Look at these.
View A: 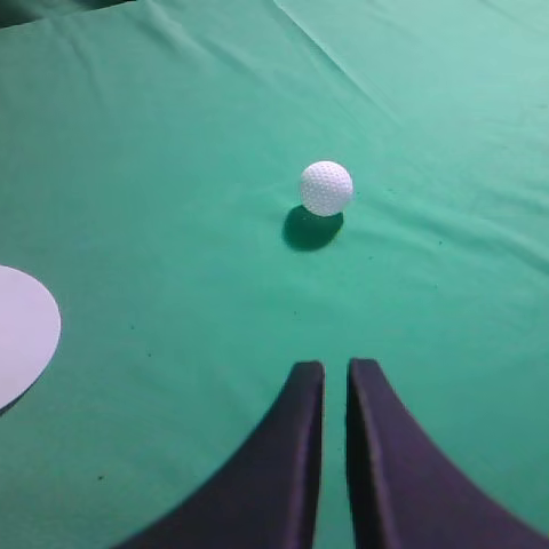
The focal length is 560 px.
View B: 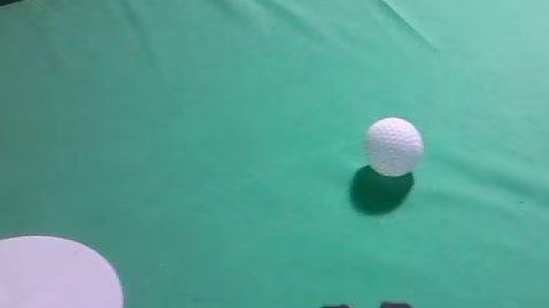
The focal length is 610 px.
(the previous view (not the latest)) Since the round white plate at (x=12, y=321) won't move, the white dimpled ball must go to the left in the image to meet it.
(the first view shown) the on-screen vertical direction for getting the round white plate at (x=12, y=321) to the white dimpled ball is up
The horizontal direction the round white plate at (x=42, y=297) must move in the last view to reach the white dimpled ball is right.
